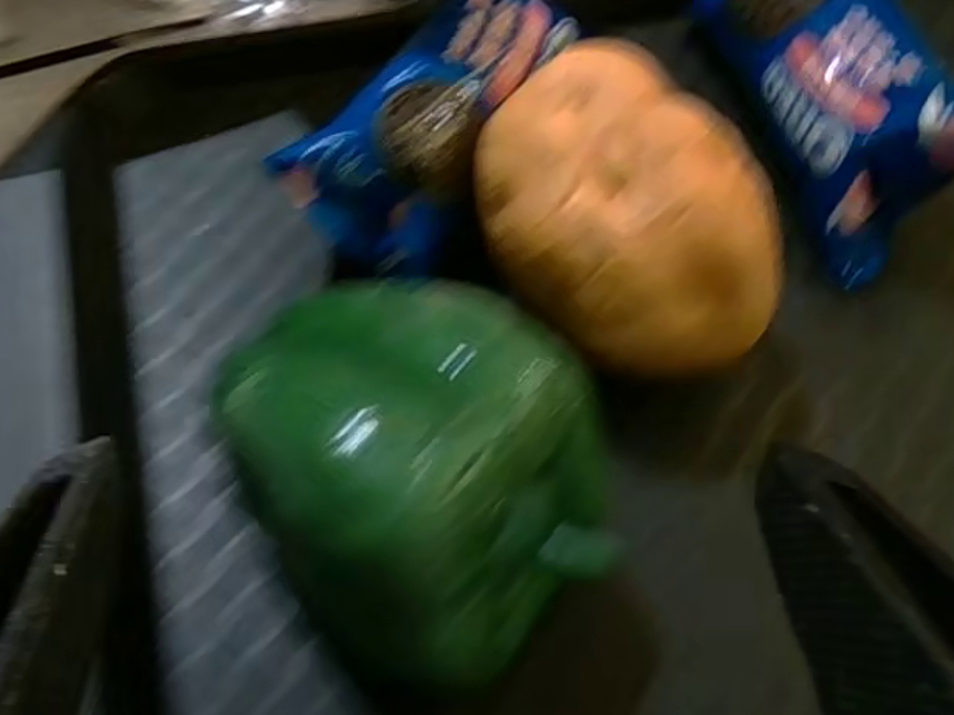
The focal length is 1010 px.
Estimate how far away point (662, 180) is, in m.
0.234
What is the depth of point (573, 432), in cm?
21.3
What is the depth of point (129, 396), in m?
0.292
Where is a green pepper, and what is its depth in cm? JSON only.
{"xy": [401, 404], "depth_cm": 20.3}
